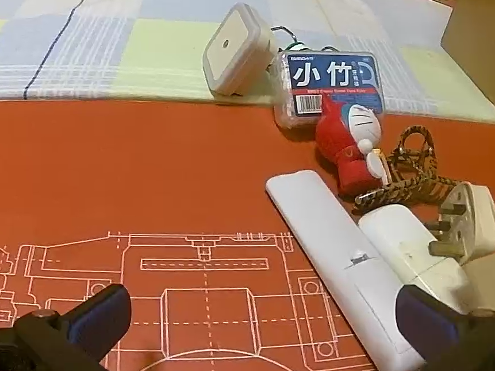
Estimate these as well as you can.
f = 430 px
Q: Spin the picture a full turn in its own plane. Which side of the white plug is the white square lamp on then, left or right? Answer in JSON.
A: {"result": "left"}
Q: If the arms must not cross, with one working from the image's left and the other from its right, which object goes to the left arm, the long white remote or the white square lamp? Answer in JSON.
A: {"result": "the white square lamp"}
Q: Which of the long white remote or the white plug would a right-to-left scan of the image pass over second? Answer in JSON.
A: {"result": "the long white remote"}
